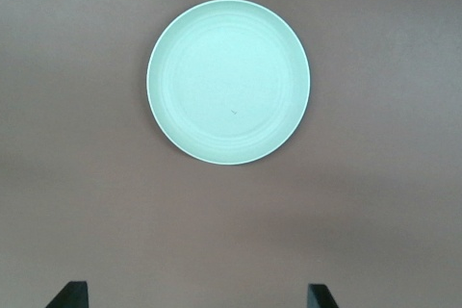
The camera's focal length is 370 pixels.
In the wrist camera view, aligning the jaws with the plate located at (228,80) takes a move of 0.7 inches to the right and 4.9 inches up.
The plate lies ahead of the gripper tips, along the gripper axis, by 14.9 inches.
